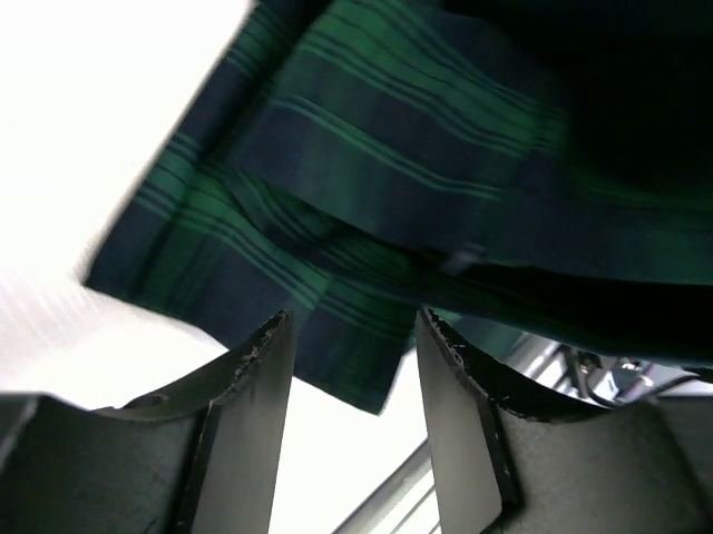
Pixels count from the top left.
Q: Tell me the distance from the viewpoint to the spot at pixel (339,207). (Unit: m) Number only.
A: 0.194
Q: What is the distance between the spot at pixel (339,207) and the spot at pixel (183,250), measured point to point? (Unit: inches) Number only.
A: 2.9
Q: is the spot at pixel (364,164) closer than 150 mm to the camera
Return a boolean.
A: False
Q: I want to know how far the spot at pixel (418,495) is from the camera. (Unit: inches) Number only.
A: 12.0
